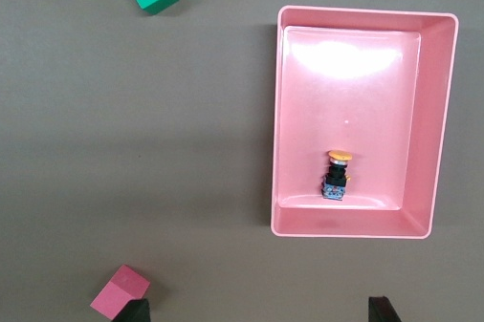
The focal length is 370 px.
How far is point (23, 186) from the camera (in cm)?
62.2
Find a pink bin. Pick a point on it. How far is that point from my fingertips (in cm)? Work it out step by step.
Where the fingertips would meet: at (259, 303), depth ≈ 16.4 cm
Pink bin: at (363, 75), depth ≈ 59.7 cm
Ahead = object depth - fingertip depth = 59.7 - 16.4 = 43.3 cm
Right of the fingertips ≈ 14.0 cm
Down from the fingertips ≈ -21.0 cm
Total distance = sqrt(ahead^2 + right^2 + down^2) = sqrt(43.3^2 + 14.0^2 + (-21.0)^2) = 50.1 cm
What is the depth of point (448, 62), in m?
0.514
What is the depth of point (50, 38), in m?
0.568
